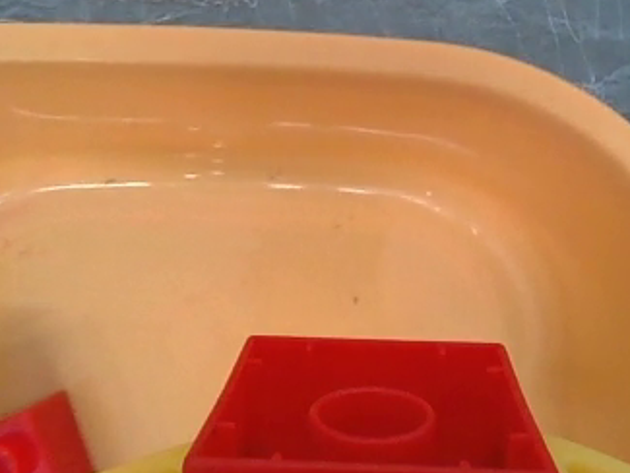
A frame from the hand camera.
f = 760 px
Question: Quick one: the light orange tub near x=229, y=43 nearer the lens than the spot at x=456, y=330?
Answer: yep

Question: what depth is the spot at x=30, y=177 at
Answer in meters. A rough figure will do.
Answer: The camera is 0.16 meters from the spot at x=30, y=177.

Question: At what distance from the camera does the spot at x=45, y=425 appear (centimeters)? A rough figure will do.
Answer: Estimated at 15 centimeters.

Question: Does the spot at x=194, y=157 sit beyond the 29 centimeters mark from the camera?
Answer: nope

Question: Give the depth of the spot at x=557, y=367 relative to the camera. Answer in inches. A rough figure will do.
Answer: About 6 inches from the camera.

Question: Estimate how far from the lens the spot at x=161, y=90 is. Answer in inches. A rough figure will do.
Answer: 5 inches.

